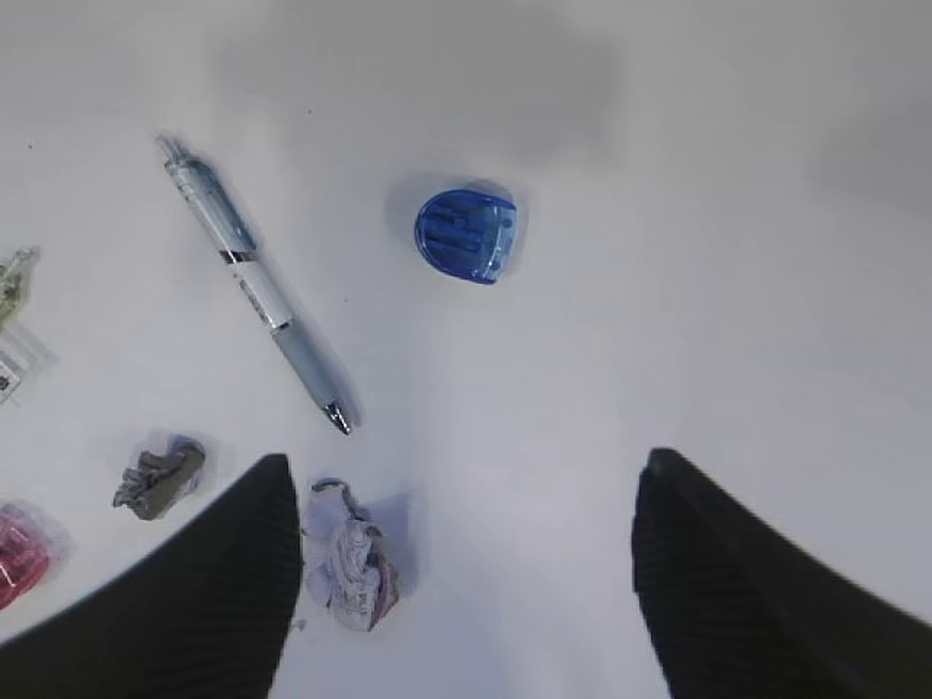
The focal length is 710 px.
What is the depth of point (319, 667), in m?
0.335
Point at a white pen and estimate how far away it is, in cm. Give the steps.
Position in the image: (195, 181)
Opposite edges: (167, 137), (350, 425)
Apparent size = sqrt((350 - 167)**2 + (425 - 137)**2) = 341 px
Actual size ~ 14.7 cm
Depth = focal length * actual size / apparent size = 710 * 14.7 / 341 = 30.6 cm
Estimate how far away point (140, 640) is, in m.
0.069
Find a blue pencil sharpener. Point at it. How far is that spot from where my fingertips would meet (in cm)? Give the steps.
Where the fingertips would meet: pixel (461, 471), depth ~ 12.1 cm
Blue pencil sharpener: pixel (463, 229), depth ~ 29.7 cm
Forward = object depth - fingertip depth = 29.7 - 12.1 = 17.6 cm
Right of the fingertips ~ -0.1 cm
Down from the fingertips ~ -6.4 cm
Straight-line distance = sqrt(forward**2 + right**2 + down**2) = sqrt(17.6**2 + (-0.1)**2 + (-6.4)**2) = 18.7 cm
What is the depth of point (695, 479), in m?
0.105
